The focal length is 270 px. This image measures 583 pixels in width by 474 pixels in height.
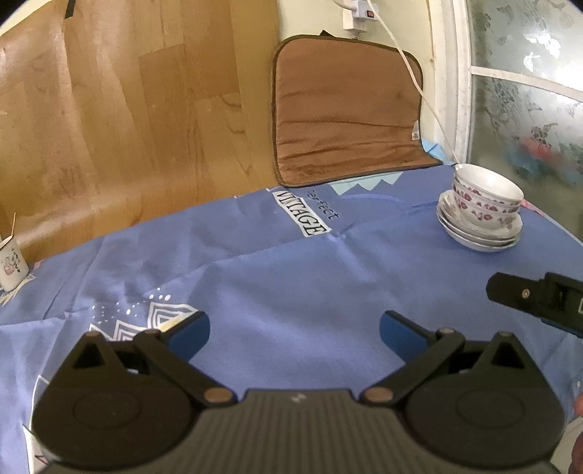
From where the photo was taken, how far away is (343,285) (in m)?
0.25

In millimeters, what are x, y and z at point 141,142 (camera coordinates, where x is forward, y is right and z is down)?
(419, -295, -201)

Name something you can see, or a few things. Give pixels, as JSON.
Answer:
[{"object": "white mug", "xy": [13, 264]}]

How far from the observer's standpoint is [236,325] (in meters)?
0.22

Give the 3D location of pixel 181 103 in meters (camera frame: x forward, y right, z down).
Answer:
(0.410, -0.213, -0.267)

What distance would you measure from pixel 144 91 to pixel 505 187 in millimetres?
583

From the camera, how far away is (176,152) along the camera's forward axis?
456 millimetres

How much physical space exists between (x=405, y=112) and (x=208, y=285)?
57.9cm

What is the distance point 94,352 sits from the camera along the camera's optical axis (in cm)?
7.1

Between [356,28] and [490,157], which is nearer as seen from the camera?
[356,28]

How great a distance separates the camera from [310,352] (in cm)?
19.3

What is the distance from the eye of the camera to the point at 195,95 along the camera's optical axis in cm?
41.2

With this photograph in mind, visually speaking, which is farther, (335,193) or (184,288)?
(335,193)

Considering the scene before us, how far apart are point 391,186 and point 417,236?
0.17m

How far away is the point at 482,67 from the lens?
428 mm

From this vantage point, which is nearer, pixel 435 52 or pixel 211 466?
pixel 211 466

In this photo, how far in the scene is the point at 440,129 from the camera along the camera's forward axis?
602 millimetres

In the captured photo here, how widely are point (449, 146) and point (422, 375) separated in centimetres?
73.2
